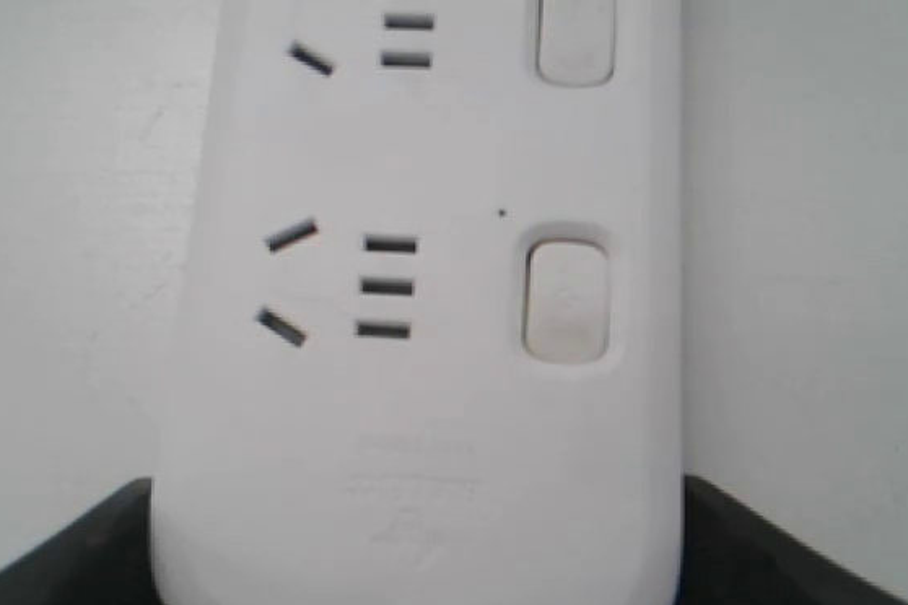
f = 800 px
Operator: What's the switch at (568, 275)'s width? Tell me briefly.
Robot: Measured across, the switch at (568, 275) comes to 1.1 centimeters.
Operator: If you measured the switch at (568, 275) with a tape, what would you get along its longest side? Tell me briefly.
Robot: The longest side of the switch at (568, 275) is approximately 1.7 centimeters.
